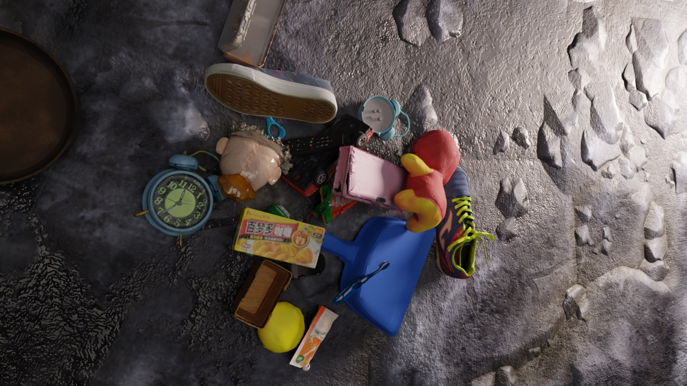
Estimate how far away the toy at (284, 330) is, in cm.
91.6
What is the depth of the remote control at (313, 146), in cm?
90.5
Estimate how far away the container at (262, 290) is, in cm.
88.6
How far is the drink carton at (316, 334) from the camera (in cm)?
94.1
